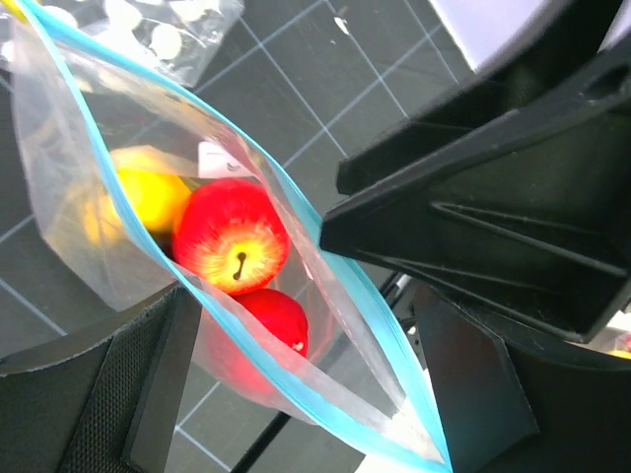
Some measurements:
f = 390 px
If the red apple at pixel (232, 236) were pushed farther away from the gripper in the camera view, which side of the gripper would it end up on, right or left?
left

Which half of the picture (left or right) would you mask so that the yellow lemon at pixel (148, 197) disappears?
left

